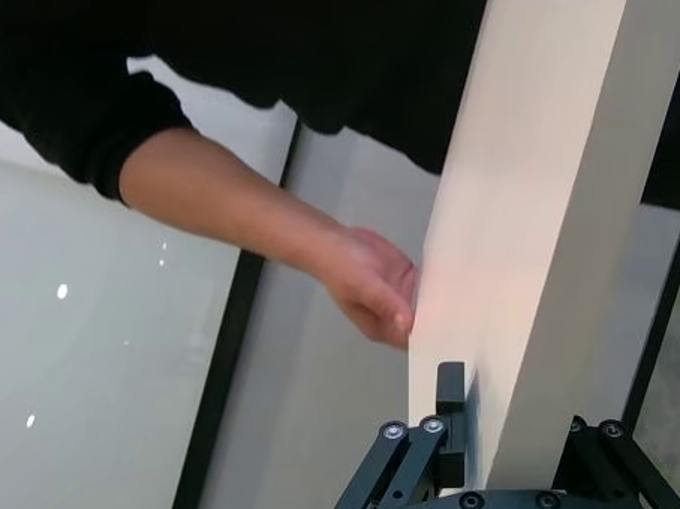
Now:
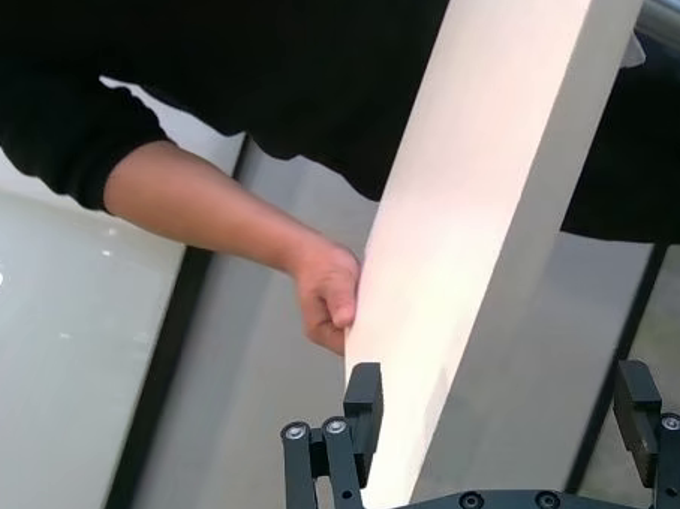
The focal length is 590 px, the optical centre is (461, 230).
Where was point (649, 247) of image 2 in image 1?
out of view
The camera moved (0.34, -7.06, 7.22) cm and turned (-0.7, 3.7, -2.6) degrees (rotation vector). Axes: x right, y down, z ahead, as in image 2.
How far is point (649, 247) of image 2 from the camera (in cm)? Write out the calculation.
Same point in image 1: out of view, so can't triangulate
Depth ≈ 145.2 cm
